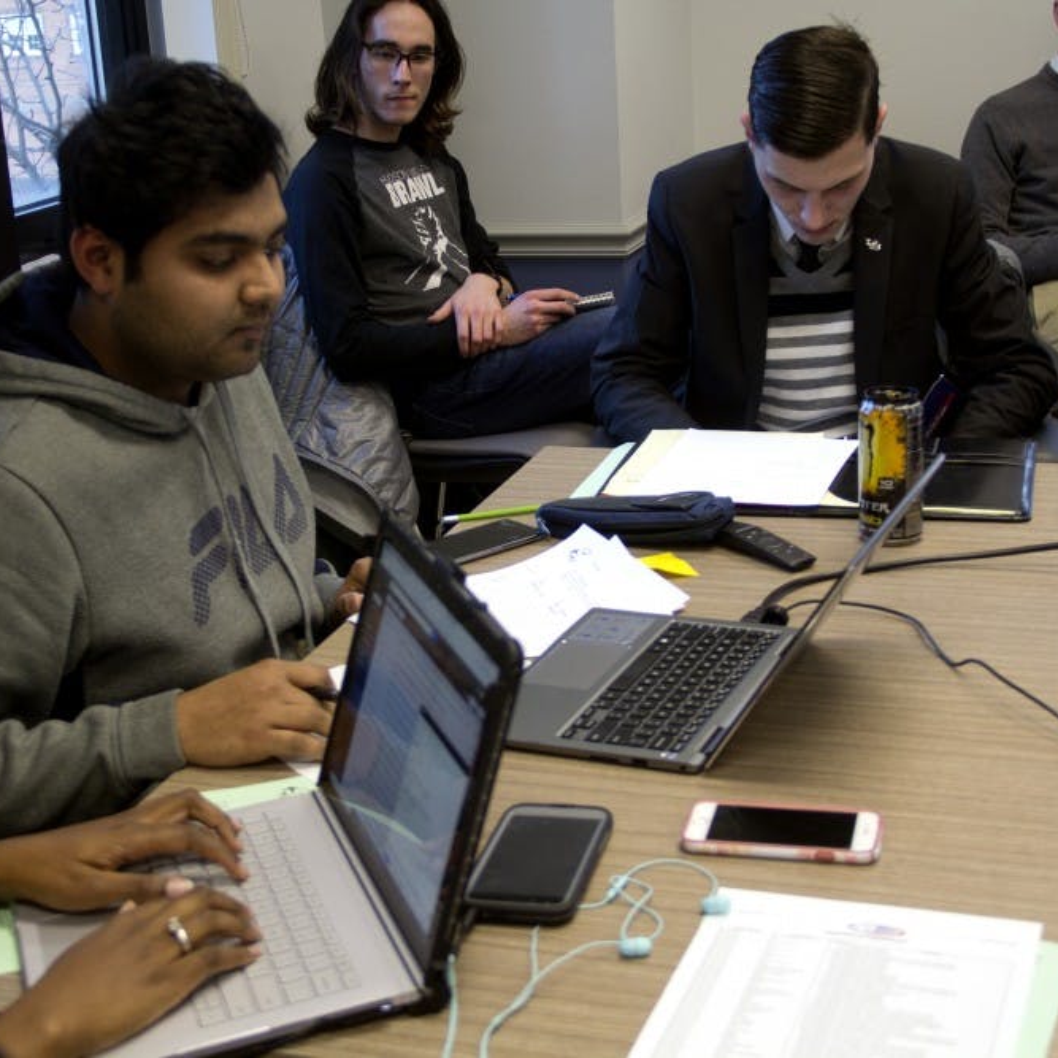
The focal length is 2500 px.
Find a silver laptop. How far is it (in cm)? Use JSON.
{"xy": [668, 678], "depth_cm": 206.3}
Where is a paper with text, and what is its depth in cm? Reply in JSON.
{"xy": [735, 465], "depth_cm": 262.2}
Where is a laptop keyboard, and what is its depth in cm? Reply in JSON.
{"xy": [673, 687], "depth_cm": 204.3}
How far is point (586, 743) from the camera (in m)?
1.976
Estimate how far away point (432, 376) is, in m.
3.523
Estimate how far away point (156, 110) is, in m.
2.122
